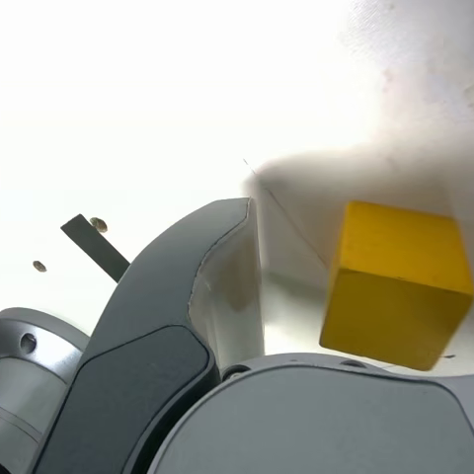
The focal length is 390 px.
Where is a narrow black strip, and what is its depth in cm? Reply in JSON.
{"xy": [77, 229], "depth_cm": 19.8}
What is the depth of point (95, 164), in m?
0.169
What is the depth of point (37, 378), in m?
0.246
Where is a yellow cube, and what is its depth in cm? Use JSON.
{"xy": [402, 283], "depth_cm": 11.5}
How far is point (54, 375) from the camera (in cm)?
25.3
